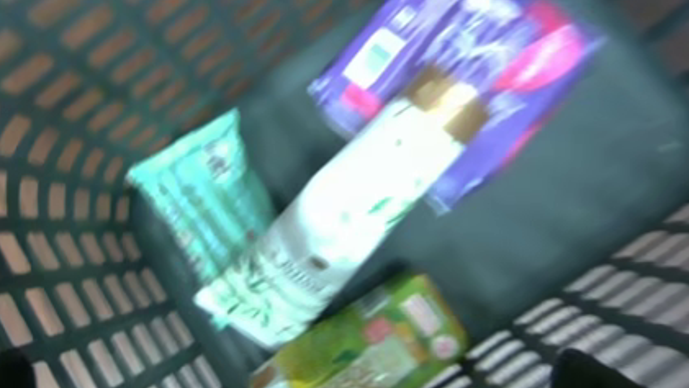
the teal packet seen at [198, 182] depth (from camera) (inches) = 14.3
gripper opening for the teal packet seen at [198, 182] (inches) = 2.8
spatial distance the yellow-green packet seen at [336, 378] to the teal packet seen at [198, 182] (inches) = 6.1
